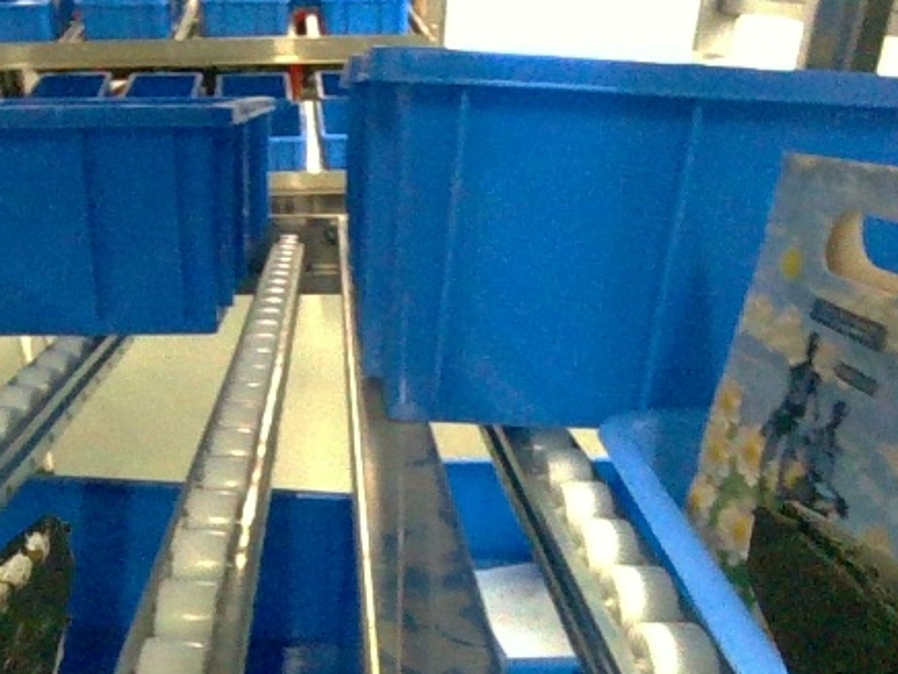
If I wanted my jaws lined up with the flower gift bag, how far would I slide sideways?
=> right 143 mm
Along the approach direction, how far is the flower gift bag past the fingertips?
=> approximately 131 mm
